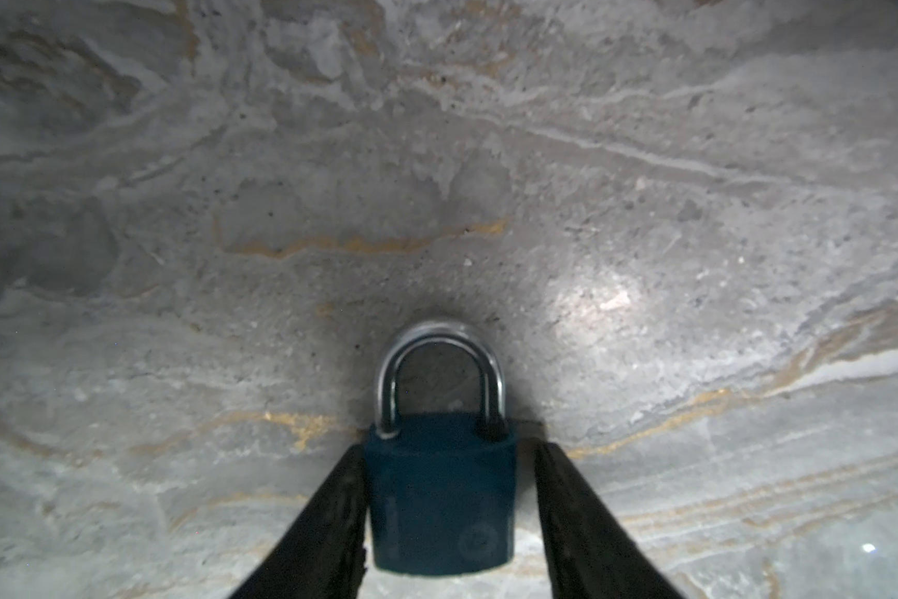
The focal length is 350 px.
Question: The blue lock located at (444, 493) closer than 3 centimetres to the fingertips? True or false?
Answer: True.

